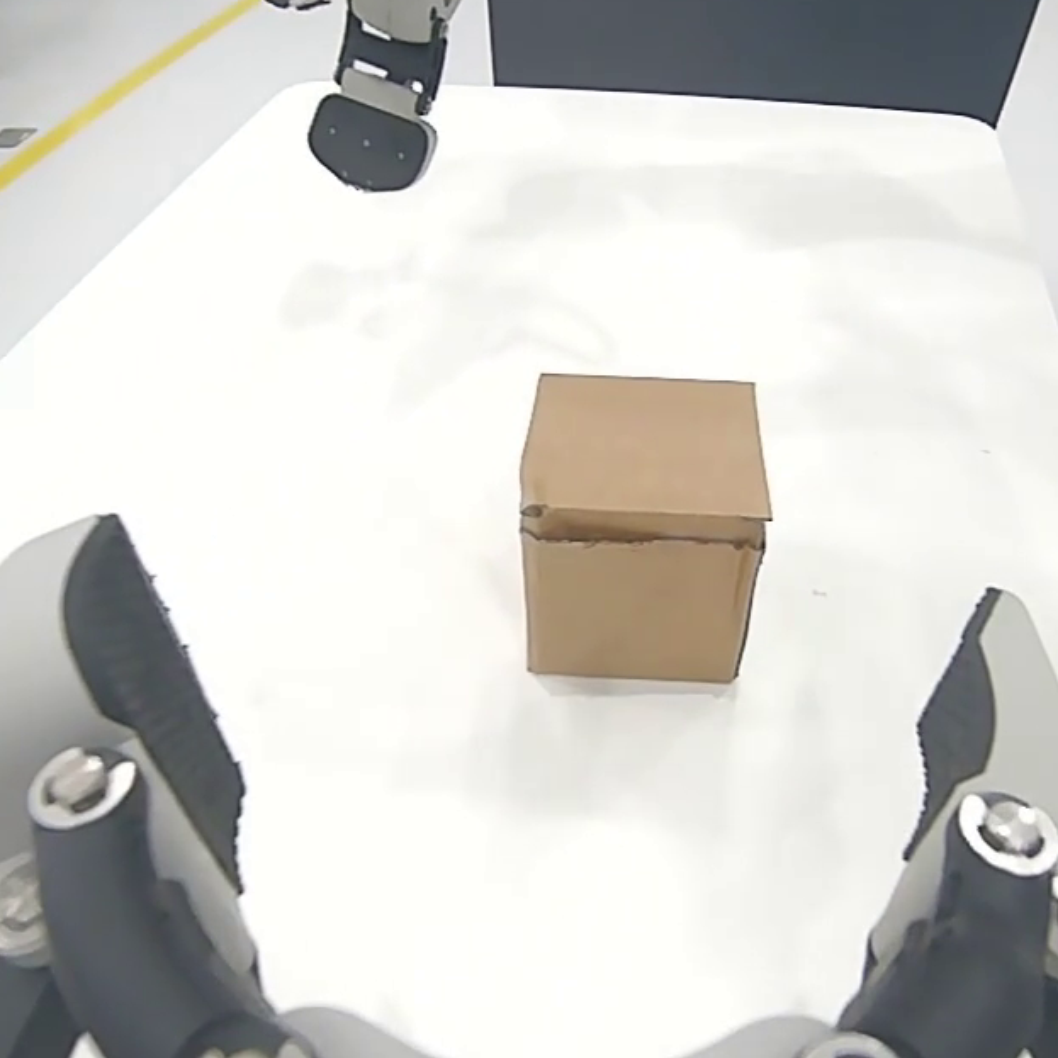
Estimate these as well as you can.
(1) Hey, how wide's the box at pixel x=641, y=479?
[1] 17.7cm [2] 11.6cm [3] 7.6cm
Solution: [3] 7.6cm
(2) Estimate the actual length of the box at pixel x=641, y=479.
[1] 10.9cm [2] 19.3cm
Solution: [1] 10.9cm
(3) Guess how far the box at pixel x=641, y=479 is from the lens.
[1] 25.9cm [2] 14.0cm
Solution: [1] 25.9cm
